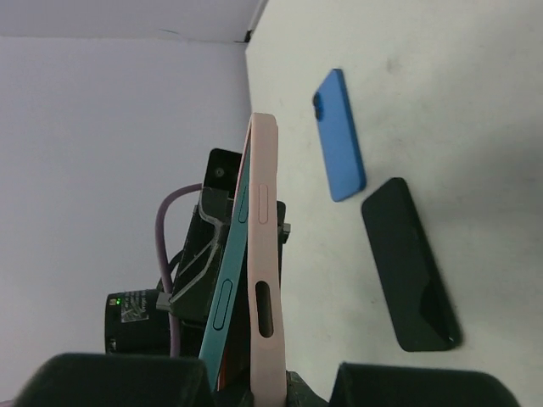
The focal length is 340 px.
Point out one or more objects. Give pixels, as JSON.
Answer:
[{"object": "teal phone", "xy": [225, 299]}]

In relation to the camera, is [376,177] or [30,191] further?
[30,191]

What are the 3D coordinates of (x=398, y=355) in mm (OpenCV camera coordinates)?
(135, 161, 349)

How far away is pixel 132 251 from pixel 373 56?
59.6 cm

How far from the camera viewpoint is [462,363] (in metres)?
0.261

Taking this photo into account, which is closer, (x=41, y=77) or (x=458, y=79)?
(x=458, y=79)

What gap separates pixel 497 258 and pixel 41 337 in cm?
79.8

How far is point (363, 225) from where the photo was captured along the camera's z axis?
371 millimetres

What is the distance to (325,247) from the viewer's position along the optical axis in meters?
0.488

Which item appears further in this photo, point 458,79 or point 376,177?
point 376,177

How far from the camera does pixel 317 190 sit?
479 millimetres

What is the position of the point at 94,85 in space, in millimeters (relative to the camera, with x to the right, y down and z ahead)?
(-347, -232, 655)

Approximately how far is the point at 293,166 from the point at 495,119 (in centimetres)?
37.1

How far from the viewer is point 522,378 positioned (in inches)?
8.40

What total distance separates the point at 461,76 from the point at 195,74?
60.1cm

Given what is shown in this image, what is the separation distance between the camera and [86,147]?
0.663m

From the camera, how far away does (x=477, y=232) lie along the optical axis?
22.7 centimetres

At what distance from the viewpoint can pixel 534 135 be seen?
17.9 centimetres
